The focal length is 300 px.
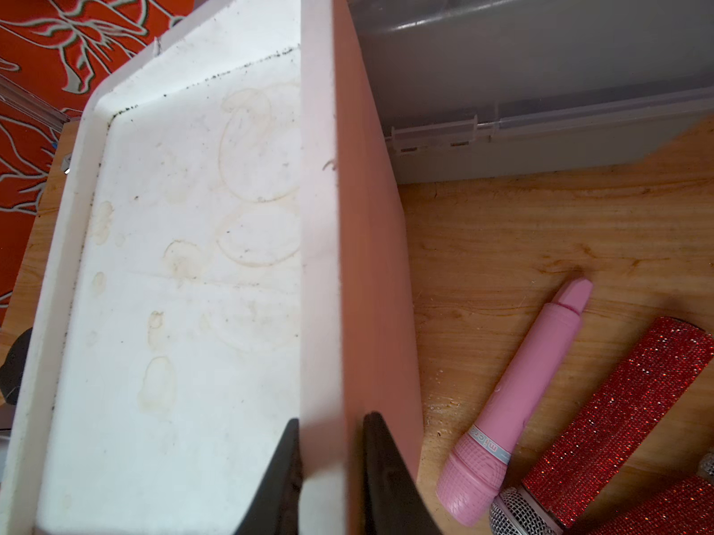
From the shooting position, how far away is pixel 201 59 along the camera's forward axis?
160mm

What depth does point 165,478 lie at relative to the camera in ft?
0.40

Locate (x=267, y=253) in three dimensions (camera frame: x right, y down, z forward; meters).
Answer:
(-0.040, -0.006, 0.131)

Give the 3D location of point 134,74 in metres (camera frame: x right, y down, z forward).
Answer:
(-0.136, -0.110, 0.171)

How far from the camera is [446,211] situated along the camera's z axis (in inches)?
14.40

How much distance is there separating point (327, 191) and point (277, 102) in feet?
0.28

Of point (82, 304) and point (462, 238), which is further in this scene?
point (462, 238)

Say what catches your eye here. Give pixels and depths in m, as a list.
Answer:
- cabinet (192, 279): 0.140 m

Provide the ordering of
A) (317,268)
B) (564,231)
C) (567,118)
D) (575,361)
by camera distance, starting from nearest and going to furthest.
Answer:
(317,268)
(567,118)
(575,361)
(564,231)

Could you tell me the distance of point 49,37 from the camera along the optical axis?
0.45 meters

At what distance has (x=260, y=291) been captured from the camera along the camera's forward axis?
0.13m

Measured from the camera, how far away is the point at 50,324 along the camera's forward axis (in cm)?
15.5

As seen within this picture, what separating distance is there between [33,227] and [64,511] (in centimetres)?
73.7

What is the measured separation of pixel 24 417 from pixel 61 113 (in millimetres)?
799

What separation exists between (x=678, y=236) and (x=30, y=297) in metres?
0.99

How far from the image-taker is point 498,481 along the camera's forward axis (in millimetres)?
274

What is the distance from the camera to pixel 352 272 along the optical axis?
9.8cm

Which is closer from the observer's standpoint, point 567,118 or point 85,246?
point 85,246
